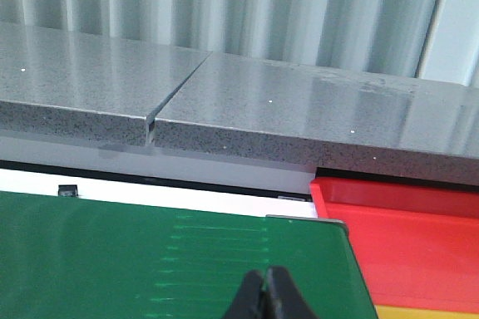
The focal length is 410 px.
**Question:** Is the green conveyor belt positioned less than 40 centimeters from the arm's fingertips?
**Answer:** Yes.

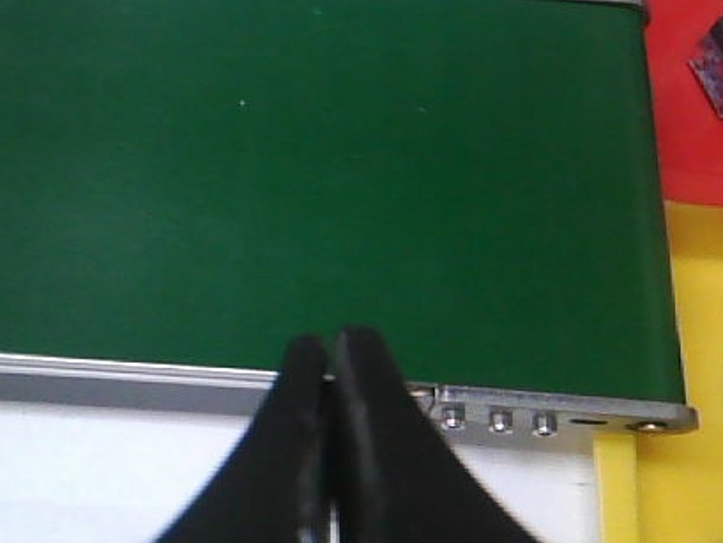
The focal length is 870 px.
**Question:** Is the yellow tray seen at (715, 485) positioned less than 30 centimeters from the arm's fingertips?
**Answer:** Yes.

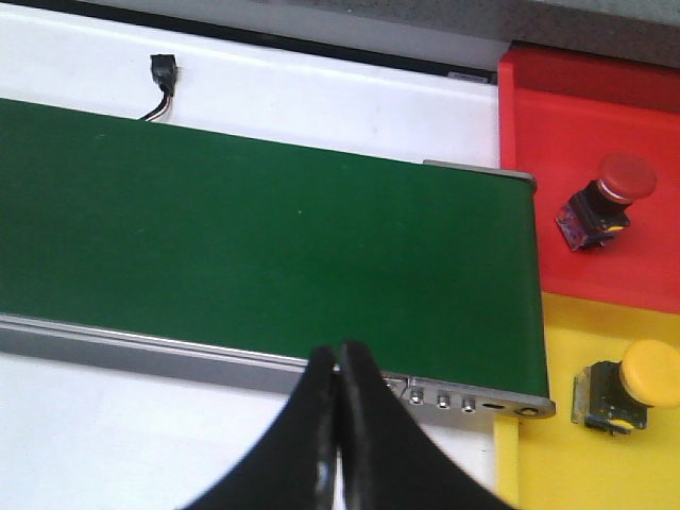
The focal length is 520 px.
**Question:** Is the yellow button seen at (650, 363) positioned less than 20 centimeters from the arm's fingertips?
**Answer:** No.

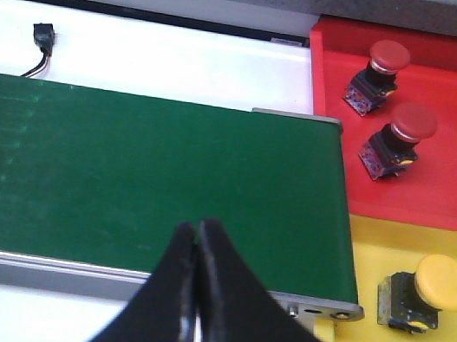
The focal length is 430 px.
**Question:** Is the green conveyor belt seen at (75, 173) positioned less than 29 centimeters from the arm's fingertips?
**Answer:** Yes.

